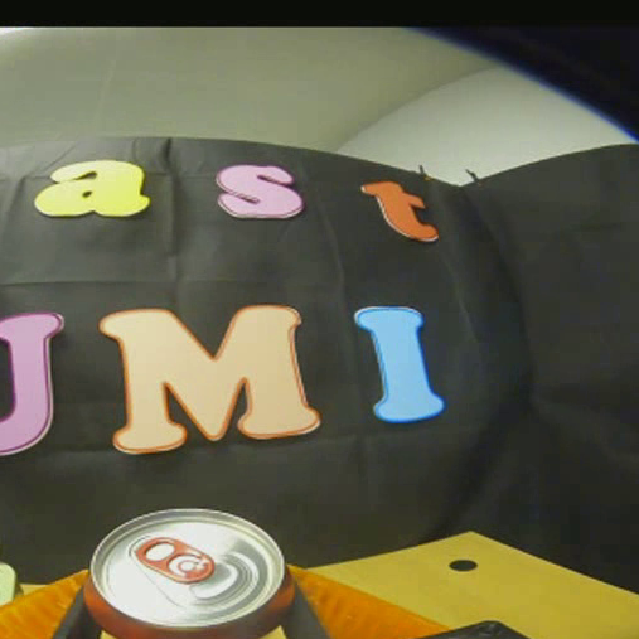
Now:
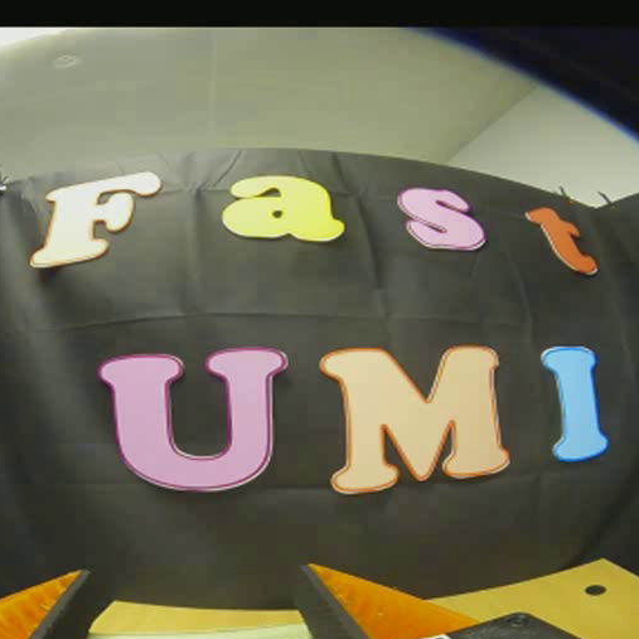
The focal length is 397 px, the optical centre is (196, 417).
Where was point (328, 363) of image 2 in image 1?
[107, 324]
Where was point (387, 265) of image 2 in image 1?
[188, 234]
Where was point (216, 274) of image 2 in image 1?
[16, 249]
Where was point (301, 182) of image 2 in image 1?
[121, 164]
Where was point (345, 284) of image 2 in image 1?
[141, 252]
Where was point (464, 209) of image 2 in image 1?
[287, 182]
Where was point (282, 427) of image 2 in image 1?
[66, 389]
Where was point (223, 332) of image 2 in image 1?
[12, 300]
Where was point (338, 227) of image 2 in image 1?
[143, 202]
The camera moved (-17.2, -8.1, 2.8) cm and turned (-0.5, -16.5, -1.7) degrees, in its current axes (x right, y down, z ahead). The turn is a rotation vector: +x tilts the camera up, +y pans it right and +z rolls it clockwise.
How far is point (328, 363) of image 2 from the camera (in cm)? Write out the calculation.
Match in image 1: (107, 324)
Lens distortion: too large to triangulate
Depth ≈ 62.3 cm
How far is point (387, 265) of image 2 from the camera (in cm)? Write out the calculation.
Match in image 1: (188, 234)
Lens distortion: too large to triangulate
Depth ≈ 64.6 cm
